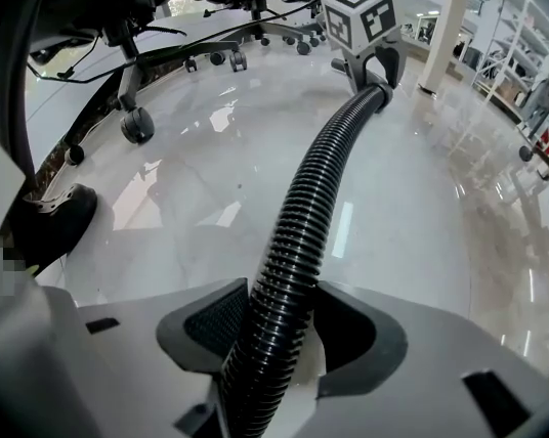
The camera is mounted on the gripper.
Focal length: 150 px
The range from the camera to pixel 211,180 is 167 millimetres.
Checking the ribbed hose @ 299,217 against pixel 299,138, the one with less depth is the ribbed hose @ 299,217.
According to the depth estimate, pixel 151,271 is 129 millimetres from the camera.
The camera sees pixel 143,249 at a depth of 141 millimetres.
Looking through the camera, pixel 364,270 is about 111 millimetres away.
